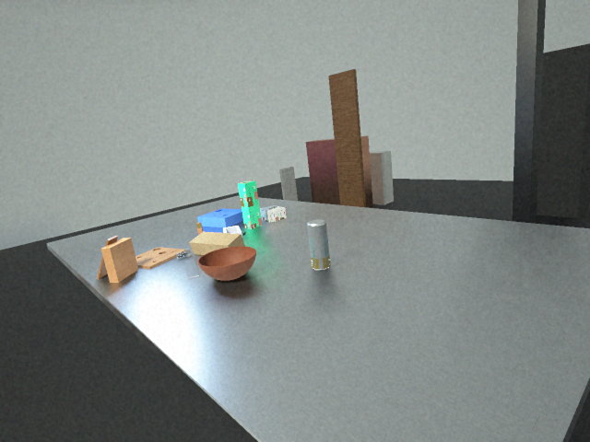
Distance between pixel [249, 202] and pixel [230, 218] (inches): 6.8
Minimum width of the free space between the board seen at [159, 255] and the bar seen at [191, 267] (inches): 2.7
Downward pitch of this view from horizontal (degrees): 14
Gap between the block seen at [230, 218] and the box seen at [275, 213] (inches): 2.8
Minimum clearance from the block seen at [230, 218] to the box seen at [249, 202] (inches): 4.0
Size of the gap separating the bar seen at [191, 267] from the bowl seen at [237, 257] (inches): 1.5
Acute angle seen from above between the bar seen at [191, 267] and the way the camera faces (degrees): 18
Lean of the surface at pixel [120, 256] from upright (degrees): 0
